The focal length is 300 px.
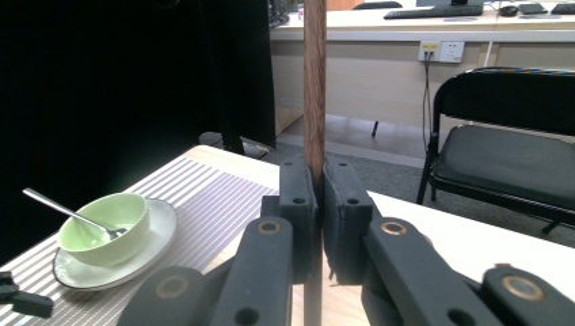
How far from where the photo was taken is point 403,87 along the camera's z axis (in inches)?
57.27

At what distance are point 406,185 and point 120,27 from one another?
157.5 cm

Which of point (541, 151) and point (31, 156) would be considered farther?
point (31, 156)

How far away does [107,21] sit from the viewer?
1266 mm

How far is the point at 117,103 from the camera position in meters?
1.38

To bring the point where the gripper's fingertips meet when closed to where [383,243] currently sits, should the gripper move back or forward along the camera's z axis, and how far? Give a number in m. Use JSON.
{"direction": "back", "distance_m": 0.047}

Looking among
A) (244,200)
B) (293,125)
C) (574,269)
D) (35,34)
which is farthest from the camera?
(293,125)

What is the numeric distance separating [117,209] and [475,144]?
1.06m

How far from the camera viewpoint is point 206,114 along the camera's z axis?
74.05 inches

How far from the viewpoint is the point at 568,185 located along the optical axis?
79.6 cm

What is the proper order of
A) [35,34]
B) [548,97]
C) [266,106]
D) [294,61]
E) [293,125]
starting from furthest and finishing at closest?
[293,125], [294,61], [266,106], [35,34], [548,97]

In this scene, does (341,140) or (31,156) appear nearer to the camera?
(31,156)

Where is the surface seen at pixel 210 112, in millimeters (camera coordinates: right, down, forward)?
(-491, -322, 1910)

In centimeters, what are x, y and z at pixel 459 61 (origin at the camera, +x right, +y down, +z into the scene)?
(73.3, -42.4, 124.4)

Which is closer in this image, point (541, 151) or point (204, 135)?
point (541, 151)

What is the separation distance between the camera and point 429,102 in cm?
140.8

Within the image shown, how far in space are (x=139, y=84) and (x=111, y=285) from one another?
4.233ft

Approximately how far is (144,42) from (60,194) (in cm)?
79.5

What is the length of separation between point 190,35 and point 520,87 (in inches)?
61.01

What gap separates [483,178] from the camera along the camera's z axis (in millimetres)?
859

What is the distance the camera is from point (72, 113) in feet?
4.03

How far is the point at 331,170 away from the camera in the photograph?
9.5 centimetres

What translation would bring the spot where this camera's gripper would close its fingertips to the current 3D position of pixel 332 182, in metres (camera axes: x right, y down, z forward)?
(0.005, 0.000, -0.025)

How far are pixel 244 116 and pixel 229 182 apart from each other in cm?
116.9

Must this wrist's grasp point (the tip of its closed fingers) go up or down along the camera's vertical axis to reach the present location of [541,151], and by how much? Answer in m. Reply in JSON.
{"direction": "up", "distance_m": 0.039}

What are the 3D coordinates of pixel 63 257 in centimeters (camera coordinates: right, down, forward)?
(-33.6, 14.4, 43.9)

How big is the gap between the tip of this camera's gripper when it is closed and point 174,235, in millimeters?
402
